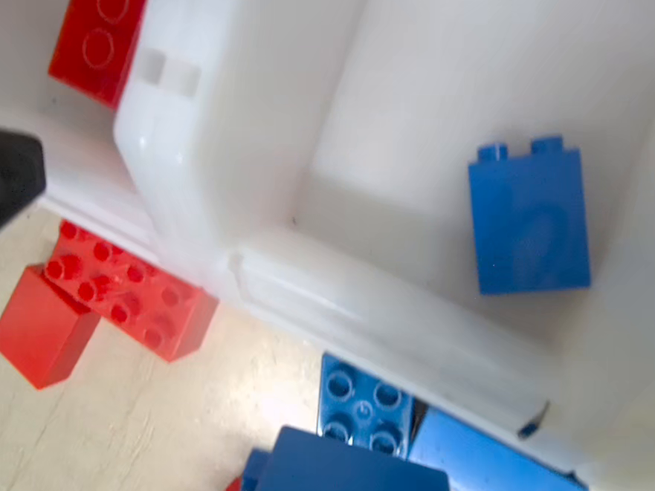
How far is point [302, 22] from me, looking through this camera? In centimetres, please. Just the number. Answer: 14.0
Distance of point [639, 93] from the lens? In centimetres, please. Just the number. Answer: 15.4
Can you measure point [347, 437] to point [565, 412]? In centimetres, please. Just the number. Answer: 7.0
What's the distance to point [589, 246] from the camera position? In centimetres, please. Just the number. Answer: 15.1
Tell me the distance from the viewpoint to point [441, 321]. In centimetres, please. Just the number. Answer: 14.0
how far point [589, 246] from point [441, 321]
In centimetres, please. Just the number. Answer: 5.3
